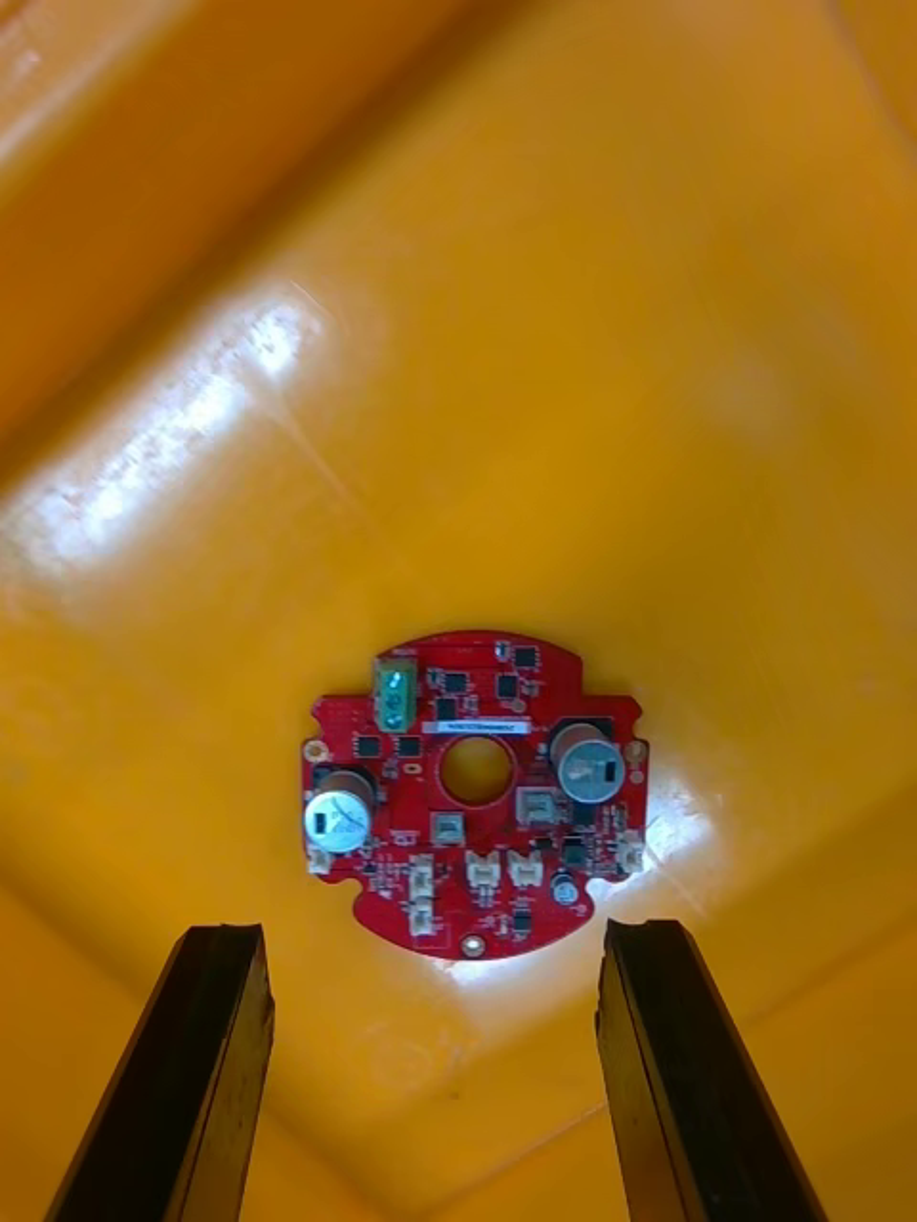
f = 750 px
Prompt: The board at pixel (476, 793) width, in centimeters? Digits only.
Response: 9.1

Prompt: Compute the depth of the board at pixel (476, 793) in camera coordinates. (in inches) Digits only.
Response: 7.9

